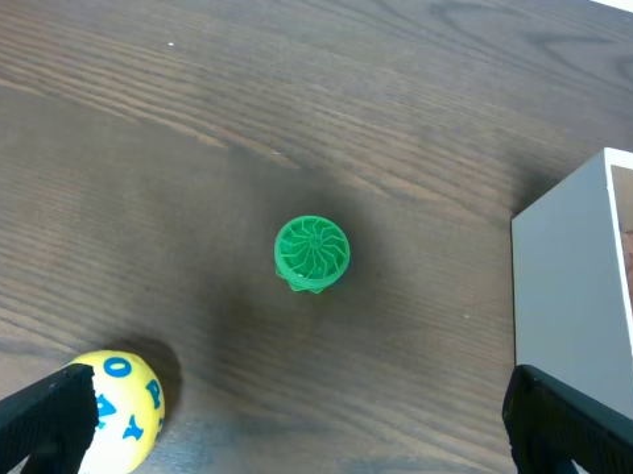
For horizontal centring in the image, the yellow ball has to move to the right.
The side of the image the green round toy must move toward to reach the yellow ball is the left.
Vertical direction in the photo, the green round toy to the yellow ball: down.
